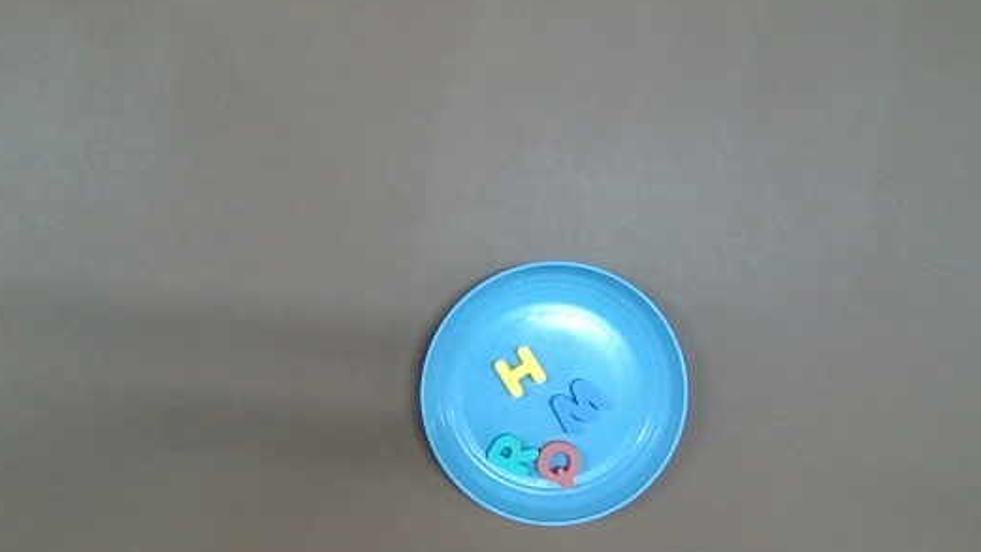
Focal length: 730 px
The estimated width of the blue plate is 19.6 centimeters.
